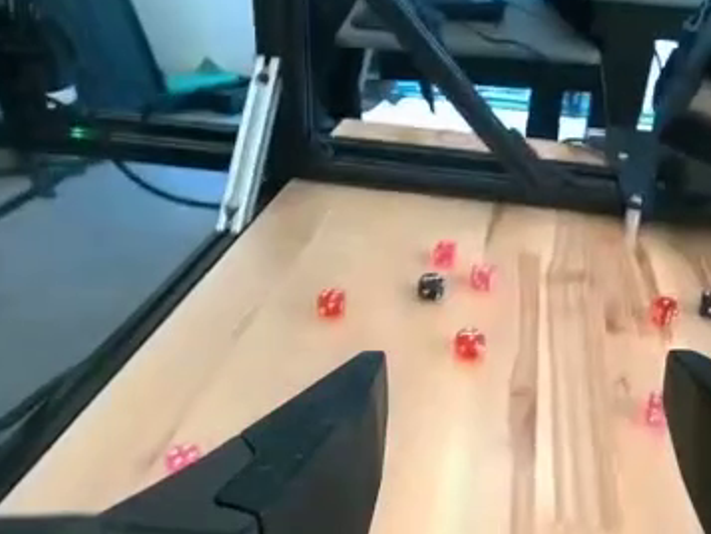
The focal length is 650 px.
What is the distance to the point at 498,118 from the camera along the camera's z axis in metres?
0.540

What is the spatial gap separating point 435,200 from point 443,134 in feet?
0.505

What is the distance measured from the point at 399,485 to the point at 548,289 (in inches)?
7.89

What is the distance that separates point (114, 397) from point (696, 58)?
31.4cm

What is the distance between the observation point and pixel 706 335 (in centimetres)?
38.7

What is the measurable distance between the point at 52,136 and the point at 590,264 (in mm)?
502

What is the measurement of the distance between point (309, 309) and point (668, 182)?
343 mm

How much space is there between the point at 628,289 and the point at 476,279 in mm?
111

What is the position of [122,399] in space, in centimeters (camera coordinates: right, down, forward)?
(-11.6, 6.8, 35.5)

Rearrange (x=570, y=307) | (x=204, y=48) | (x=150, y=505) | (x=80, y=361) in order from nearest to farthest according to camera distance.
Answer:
(x=150, y=505), (x=80, y=361), (x=570, y=307), (x=204, y=48)

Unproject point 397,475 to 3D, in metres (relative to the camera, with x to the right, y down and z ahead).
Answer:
(0.021, 0.097, 0.303)

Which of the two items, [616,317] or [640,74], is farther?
[640,74]

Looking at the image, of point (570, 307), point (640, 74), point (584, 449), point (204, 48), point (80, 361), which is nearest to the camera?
point (584, 449)

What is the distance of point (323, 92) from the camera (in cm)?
60.5

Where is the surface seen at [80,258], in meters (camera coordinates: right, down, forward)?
(-0.791, -0.027, 2.069)

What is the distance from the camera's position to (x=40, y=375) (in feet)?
1.226

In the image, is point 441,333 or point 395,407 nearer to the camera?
point 395,407

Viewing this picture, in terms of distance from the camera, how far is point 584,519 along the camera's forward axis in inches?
10.81

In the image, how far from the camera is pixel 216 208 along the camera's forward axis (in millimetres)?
556

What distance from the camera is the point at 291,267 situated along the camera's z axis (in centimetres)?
46.9

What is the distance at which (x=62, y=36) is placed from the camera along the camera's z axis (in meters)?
0.624

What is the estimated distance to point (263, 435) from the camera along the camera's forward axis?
7.7cm
